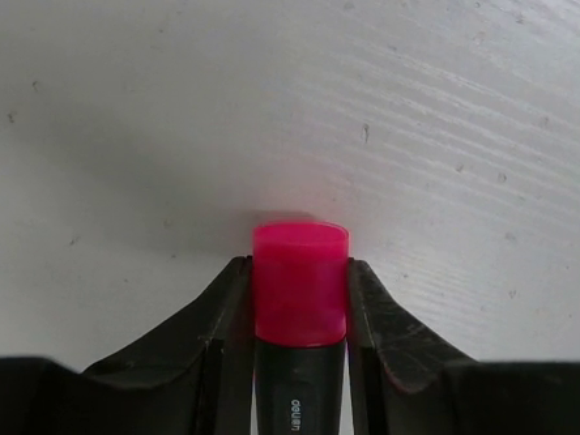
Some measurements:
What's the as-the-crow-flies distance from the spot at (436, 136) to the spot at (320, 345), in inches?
Just about 2.7 in.
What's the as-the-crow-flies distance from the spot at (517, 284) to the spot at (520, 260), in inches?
Just about 0.3 in.
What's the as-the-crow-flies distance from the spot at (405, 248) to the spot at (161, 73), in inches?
Just about 3.4 in.
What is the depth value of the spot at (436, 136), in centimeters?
Close to 14.3 cm.
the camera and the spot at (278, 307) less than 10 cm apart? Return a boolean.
False
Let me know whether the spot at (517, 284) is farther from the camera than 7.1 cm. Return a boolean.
True
